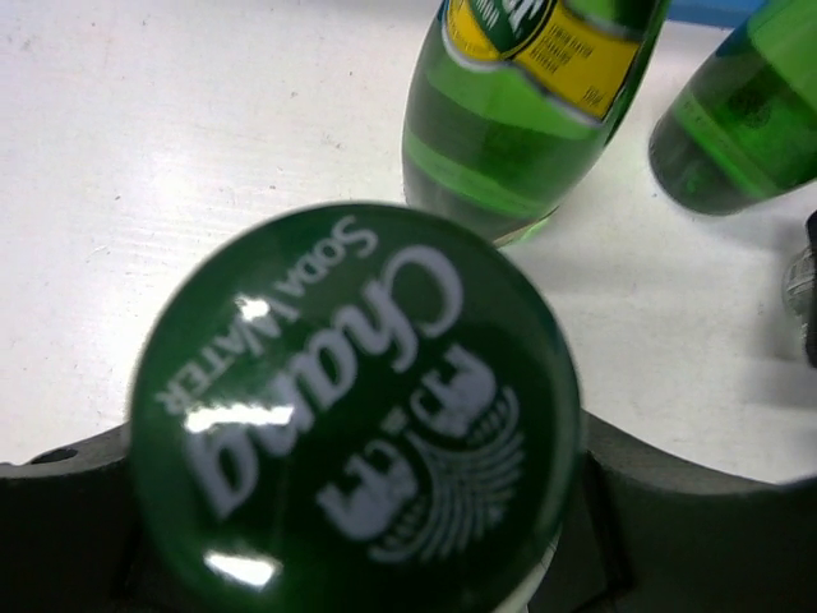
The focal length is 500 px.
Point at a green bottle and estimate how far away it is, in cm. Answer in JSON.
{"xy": [526, 83], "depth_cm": 11.9}
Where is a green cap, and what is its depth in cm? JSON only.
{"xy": [355, 420], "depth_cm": 6.6}
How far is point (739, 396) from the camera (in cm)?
22.1
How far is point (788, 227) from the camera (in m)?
0.25
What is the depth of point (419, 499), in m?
0.06
